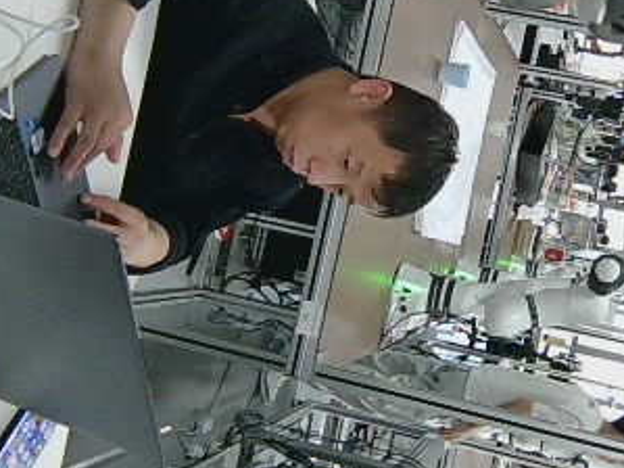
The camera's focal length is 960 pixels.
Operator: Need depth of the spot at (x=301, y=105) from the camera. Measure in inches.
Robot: 46.9 in
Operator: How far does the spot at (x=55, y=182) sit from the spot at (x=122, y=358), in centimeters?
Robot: 21.8 cm
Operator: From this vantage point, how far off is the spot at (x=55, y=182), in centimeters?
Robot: 106.6 cm
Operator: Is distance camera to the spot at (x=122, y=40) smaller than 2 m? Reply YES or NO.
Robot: YES
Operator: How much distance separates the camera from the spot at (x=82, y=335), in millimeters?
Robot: 973 mm
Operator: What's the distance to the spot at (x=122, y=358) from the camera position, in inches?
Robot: 38.1 in
